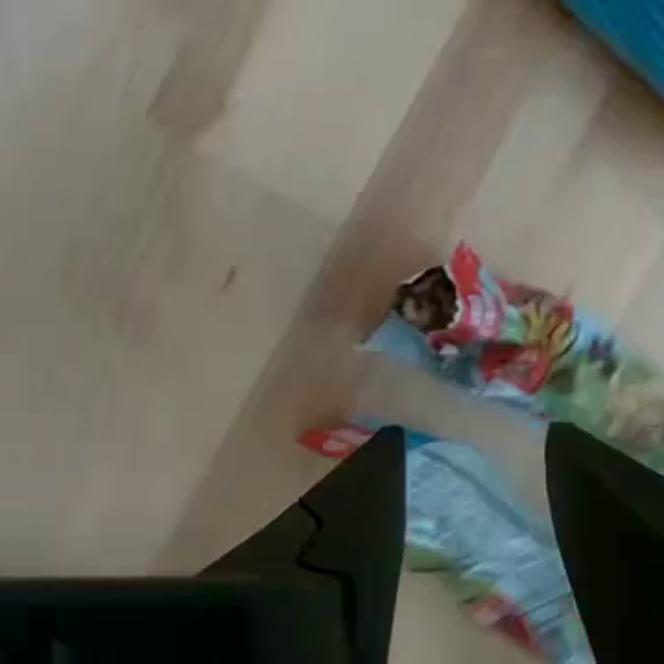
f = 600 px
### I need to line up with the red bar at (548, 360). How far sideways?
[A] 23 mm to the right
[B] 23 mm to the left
A

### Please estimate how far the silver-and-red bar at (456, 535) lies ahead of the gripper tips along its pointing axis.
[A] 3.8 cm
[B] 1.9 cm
A

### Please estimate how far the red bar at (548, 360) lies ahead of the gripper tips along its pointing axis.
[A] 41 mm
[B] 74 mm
A

